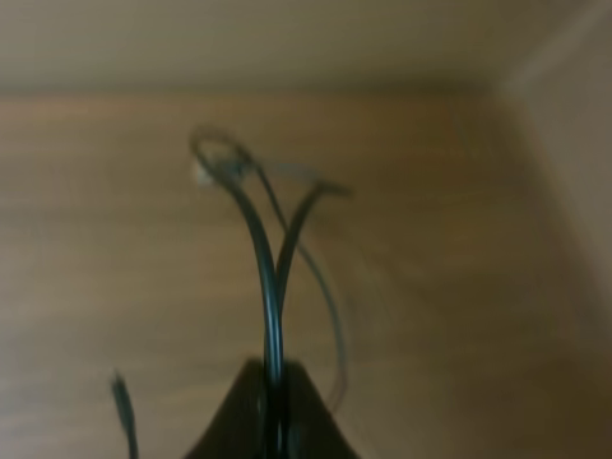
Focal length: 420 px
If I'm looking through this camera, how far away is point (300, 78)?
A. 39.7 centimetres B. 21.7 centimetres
A.
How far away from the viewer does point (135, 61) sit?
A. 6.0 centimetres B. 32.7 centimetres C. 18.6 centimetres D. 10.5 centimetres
B.
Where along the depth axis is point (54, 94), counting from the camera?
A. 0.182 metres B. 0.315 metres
B.
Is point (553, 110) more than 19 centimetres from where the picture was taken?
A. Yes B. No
A.
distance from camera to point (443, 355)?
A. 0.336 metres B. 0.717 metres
A.
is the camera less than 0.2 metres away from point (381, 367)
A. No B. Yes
A.
